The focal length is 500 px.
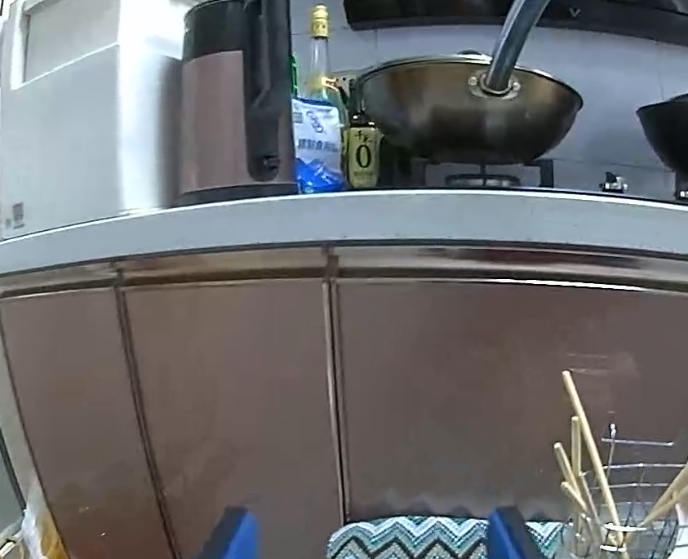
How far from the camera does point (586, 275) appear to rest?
423 mm

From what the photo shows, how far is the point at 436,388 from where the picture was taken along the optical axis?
478 millimetres

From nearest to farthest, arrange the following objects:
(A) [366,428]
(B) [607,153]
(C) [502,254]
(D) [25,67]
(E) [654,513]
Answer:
(E) [654,513], (C) [502,254], (A) [366,428], (D) [25,67], (B) [607,153]

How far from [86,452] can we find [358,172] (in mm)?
673

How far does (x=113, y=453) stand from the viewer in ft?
1.982

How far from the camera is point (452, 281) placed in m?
0.457

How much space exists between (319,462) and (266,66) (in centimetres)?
43.5

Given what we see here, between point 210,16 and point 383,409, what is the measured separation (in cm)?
49.3

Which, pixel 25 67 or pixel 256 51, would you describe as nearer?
pixel 256 51

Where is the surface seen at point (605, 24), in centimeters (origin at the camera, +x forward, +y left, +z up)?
(82.0, -50.2, 54.5)

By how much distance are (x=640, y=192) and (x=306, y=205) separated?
77.7 cm

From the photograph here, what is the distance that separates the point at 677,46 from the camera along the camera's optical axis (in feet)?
2.694

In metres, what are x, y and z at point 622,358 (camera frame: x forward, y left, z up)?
(0.426, -0.267, -0.066)

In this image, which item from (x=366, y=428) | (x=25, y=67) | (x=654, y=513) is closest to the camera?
(x=654, y=513)

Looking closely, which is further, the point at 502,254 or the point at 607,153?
the point at 607,153

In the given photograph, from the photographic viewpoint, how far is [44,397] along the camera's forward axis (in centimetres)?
62.2

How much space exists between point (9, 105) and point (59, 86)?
0.109 metres

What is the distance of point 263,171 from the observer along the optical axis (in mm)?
544

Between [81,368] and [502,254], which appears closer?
[502,254]

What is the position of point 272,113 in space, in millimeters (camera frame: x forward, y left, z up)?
(529, 78, 185)

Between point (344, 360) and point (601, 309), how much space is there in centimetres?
25.6

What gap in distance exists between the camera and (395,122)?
26.41 inches

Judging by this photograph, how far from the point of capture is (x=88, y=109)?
1.735 ft
